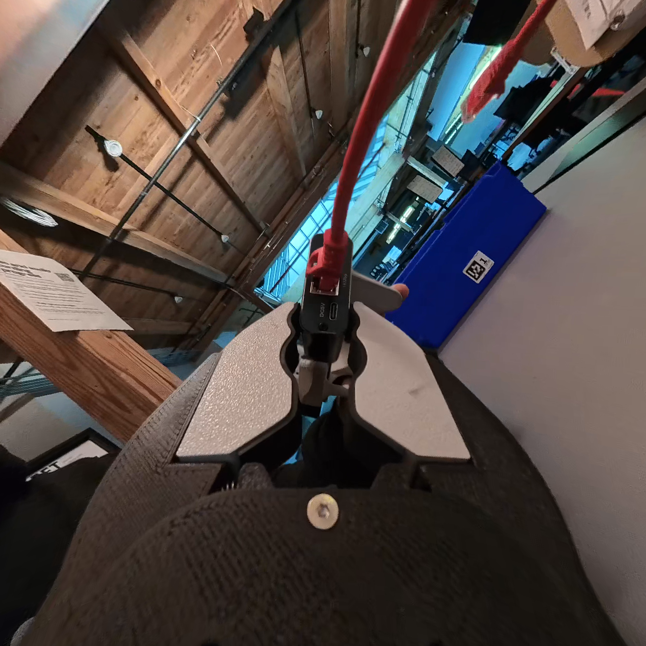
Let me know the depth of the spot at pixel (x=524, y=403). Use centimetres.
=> The spot at pixel (x=524, y=403) sits about 18.8 centimetres away.
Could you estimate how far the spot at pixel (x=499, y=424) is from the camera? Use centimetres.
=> About 7.1 centimetres from the camera.
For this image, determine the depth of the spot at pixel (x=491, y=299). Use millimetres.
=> Its depth is about 357 millimetres.
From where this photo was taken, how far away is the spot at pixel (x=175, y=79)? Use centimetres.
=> It's roughly 249.9 centimetres from the lens.
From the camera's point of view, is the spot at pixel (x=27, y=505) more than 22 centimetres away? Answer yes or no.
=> Yes.
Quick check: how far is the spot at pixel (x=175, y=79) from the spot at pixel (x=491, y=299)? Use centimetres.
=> I'd say 345.9 centimetres.
